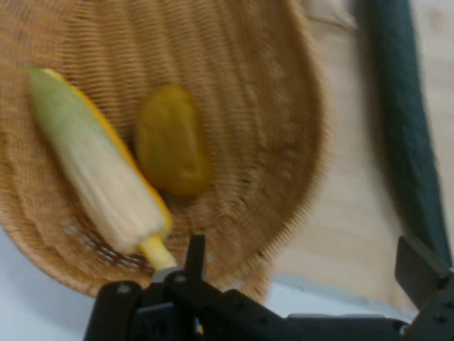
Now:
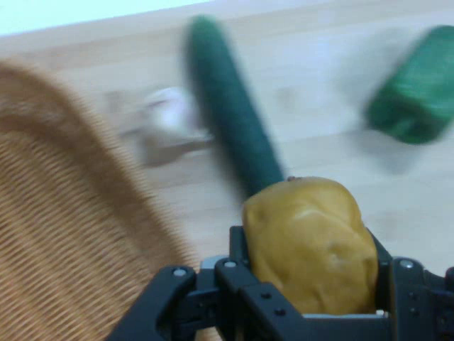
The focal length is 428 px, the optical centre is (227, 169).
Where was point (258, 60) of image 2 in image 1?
out of view
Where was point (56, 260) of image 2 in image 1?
[181, 66]
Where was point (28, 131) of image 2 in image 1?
out of view
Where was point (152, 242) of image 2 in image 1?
[276, 71]
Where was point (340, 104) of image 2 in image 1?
out of view
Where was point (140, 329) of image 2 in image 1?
on the gripper
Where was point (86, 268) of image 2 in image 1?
[204, 82]
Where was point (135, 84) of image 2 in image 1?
out of view
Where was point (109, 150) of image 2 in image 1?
out of view
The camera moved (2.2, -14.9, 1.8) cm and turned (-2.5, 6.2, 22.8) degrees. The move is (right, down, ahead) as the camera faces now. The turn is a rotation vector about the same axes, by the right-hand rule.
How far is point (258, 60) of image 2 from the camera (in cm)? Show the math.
Match in image 1: out of view, so can't triangulate
Depth by eye ~ 37.9 cm
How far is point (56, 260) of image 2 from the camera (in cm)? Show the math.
Match in image 1: (181, 66)
Lens distortion: small
Without the rotation = (181, 66) rotated by (2.5, -6.2, -22.8) degrees = (92, 80)
Parallax in y = 80 - 260 = -180 px
Pixels from centre = 80 - 169 = -89 px
Depth = (focal length * move down - pixels from centre * move ahead) / parallax = (428 * (-14.9) - (-89) * 1.8) / (-180) = (-6377.2 - (-160.2)) / (-180) = -6217 / (-180) = 34.5 cm
